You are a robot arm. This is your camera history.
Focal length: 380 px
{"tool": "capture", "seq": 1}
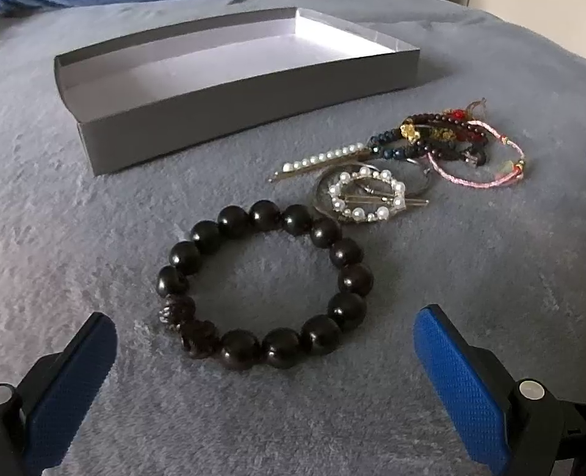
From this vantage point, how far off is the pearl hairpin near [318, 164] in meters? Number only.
0.213
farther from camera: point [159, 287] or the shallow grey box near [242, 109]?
shallow grey box near [242, 109]
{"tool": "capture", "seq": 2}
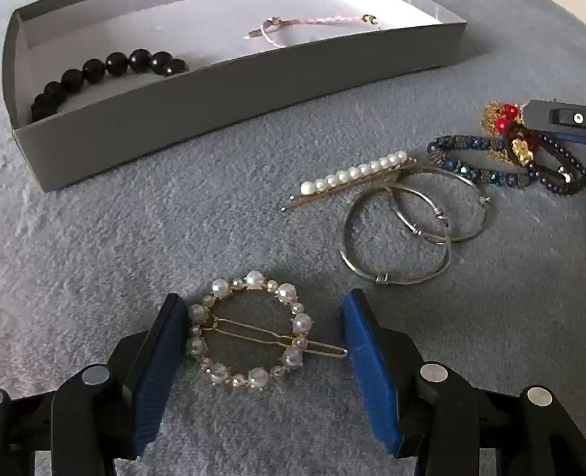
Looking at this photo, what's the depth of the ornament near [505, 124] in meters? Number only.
0.196
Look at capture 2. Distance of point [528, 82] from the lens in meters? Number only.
0.262
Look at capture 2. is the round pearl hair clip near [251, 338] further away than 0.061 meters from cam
yes
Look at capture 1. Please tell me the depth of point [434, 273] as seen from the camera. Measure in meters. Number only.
0.160
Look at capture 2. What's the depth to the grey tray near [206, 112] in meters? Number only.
0.156
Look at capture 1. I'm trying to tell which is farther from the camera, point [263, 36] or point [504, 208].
point [263, 36]
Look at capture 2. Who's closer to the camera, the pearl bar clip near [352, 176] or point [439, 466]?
point [439, 466]
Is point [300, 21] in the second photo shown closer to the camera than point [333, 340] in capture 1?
no
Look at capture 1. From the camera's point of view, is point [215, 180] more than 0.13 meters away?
yes
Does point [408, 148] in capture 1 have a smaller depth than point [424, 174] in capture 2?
no
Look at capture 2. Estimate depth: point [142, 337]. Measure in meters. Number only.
0.092
